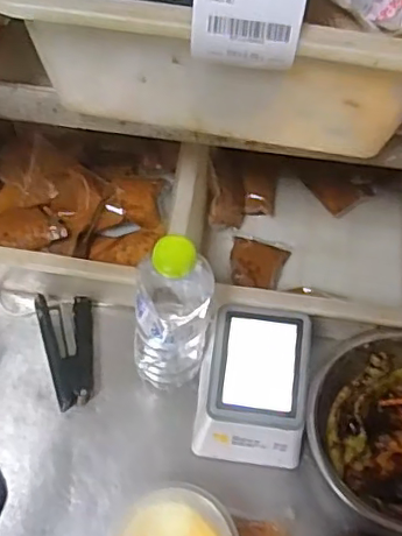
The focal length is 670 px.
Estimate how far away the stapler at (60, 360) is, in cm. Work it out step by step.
Edge pixels: (39, 294), (67, 410)
Physical size ≈ 12.0 cm
Size in pixels = √((67 - 39)² + (410 - 294)²) = 119 px
Depth = focal length · physical size / size in pixels = 670 · 12.0 / 119 = 67.6 cm
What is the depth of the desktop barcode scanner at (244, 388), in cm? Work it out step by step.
Edge pixels: (262, 307), (243, 463)
Physical size ≈ 14.5 cm
Size in pixels = √((262 - 243)² + (463 - 307)²) = 157 px
Depth = focal length · physical size / size in pixels = 670 · 14.5 / 157 = 61.9 cm
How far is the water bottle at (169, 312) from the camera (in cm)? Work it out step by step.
Edge pixels: (179, 234), (165, 389)
Physical size ≈ 13.5 cm
Size in pixels = √((179 - 165)² + (389 - 234)²) = 156 px
Depth = focal length · physical size / size in pixels = 670 · 13.5 / 156 = 58.0 cm
